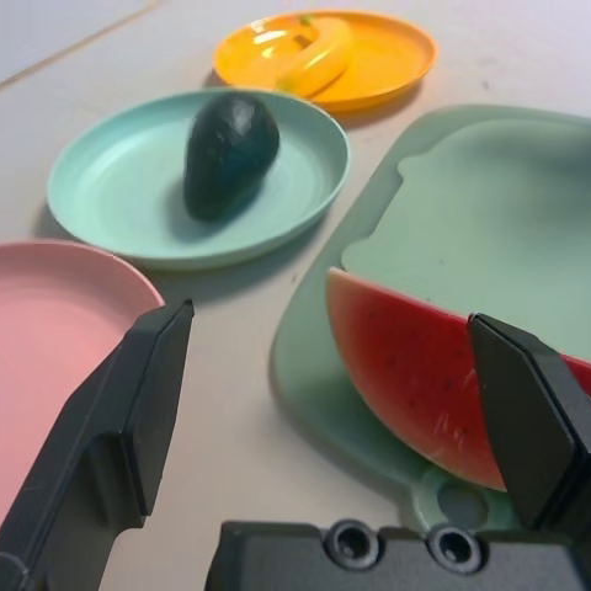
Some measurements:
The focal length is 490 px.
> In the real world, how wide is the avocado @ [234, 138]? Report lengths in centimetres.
~5.2 cm
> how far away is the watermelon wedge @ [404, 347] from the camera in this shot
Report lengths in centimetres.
~17.3 cm
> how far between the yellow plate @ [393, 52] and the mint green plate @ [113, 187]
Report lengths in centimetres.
~30.0 cm
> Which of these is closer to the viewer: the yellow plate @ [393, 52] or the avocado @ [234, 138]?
The avocado
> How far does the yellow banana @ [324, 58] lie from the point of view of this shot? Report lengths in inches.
~16.8 in
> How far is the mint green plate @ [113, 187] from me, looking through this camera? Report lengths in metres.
~0.344 m
